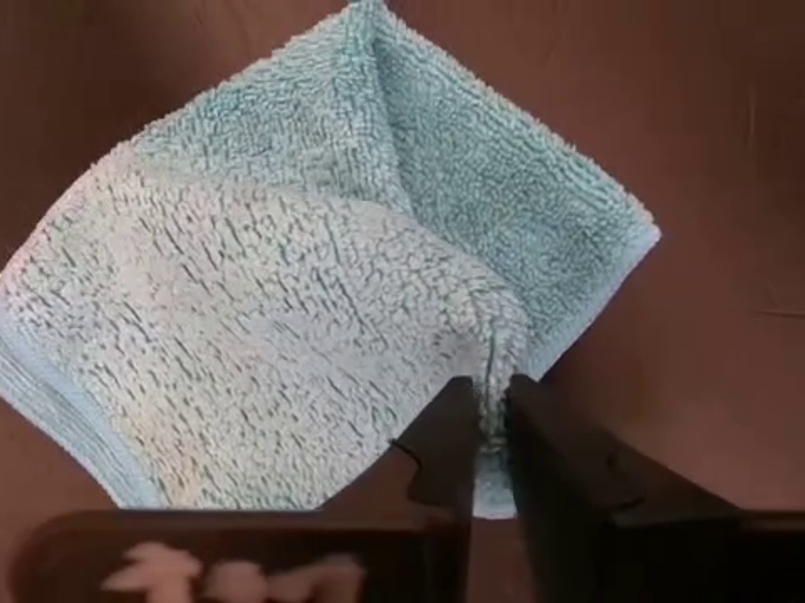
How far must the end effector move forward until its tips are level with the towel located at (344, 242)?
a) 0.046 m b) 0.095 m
a
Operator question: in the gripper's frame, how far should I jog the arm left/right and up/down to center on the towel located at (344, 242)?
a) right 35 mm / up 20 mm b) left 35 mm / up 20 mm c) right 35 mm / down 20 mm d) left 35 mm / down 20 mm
b
